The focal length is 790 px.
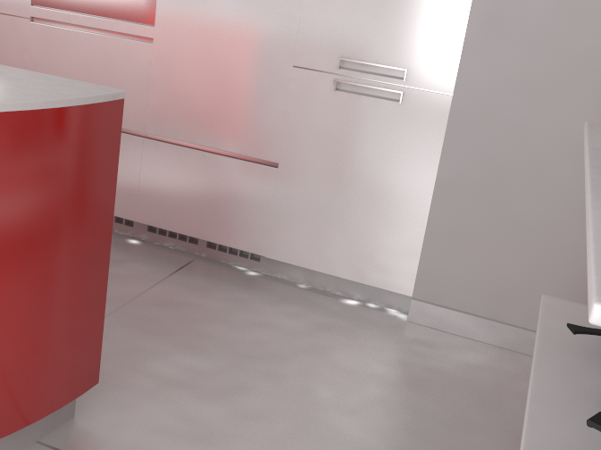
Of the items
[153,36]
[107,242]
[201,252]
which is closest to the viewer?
[107,242]

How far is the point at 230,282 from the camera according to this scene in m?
3.12

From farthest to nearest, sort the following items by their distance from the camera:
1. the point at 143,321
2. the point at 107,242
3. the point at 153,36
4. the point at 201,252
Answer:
the point at 201,252
the point at 153,36
the point at 143,321
the point at 107,242

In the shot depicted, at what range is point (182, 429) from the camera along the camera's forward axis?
6.95 feet

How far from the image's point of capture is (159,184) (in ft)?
10.7

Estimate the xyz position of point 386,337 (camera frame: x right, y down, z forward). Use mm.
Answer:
(303, 398, 2875)

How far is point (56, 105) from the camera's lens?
1644mm

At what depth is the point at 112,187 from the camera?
191cm

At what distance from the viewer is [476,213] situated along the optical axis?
2.87 metres

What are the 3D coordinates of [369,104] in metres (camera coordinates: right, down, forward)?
(0.25, -0.44, 2.90)

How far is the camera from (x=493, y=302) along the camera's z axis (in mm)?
2935

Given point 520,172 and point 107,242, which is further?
point 520,172

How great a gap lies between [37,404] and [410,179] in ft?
5.20

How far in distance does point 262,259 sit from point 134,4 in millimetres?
1152

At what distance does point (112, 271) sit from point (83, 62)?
0.90 meters

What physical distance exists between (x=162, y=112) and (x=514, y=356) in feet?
5.35

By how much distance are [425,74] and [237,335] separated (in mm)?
1123

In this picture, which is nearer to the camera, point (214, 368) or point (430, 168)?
point (214, 368)

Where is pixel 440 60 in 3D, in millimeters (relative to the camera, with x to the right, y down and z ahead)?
(488, -576, 2778)

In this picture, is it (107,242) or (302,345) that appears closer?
(107,242)

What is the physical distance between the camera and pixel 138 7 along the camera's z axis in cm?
310

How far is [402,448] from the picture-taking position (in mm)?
2214

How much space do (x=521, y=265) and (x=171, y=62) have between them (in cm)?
153
